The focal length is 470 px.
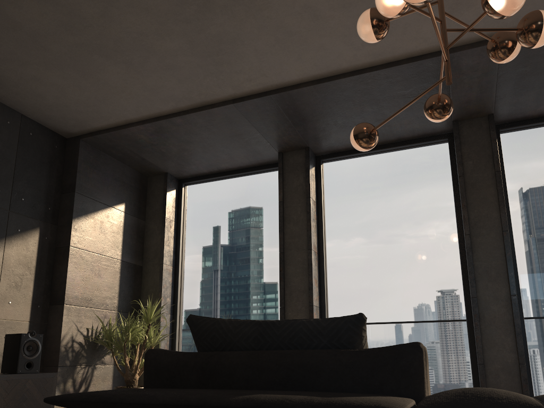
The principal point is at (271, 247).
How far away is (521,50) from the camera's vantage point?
3.70 meters

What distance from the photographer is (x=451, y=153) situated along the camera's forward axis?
4.97m

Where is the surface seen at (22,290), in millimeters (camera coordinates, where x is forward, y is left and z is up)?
(4500, 2392, -415)

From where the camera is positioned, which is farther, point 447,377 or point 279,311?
point 279,311

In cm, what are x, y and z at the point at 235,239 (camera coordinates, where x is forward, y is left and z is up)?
(579, 45, 9)

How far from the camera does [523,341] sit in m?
4.35

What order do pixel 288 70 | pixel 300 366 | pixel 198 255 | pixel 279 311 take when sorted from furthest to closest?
pixel 198 255 → pixel 279 311 → pixel 288 70 → pixel 300 366

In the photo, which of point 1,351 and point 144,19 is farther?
point 1,351

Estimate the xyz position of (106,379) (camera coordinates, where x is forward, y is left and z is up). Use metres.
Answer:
(5.15, 1.82, -1.45)

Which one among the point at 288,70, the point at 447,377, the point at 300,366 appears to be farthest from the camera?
the point at 447,377

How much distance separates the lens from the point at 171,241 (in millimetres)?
5986

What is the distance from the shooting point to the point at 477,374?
4432mm

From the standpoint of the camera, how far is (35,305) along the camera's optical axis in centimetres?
462

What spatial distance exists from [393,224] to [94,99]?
328 cm

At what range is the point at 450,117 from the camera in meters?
4.72

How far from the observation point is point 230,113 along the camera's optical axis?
4616 millimetres

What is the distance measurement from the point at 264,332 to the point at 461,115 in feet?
13.8

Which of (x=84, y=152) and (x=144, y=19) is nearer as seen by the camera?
(x=144, y=19)

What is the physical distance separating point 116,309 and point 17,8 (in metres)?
3.19

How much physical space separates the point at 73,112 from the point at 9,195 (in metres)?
1.02

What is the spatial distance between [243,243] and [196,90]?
2.03 m

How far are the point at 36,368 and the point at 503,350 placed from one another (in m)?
4.08

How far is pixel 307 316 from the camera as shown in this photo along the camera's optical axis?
4.96m
